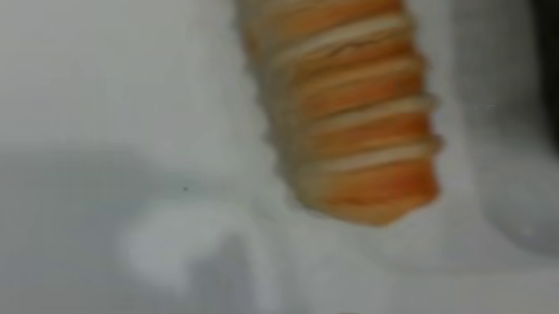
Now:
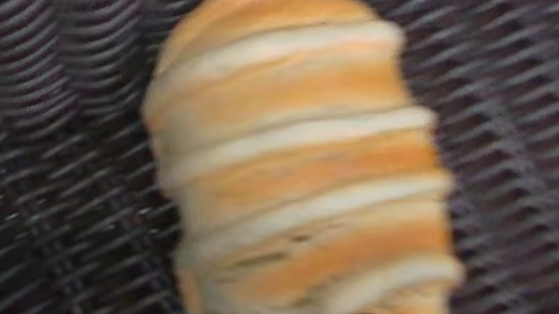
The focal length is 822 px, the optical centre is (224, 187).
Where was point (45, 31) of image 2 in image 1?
out of view
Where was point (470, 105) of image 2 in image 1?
out of view
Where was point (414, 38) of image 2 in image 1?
out of view
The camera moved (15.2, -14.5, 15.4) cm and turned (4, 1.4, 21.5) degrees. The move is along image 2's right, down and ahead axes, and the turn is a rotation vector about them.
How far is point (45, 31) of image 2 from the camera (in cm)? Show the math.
In image 1: out of view, so can't triangulate
Estimated depth ≈ 20.3 cm
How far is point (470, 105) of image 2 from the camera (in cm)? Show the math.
In image 1: out of view, so can't triangulate
Estimated depth ≈ 25.1 cm
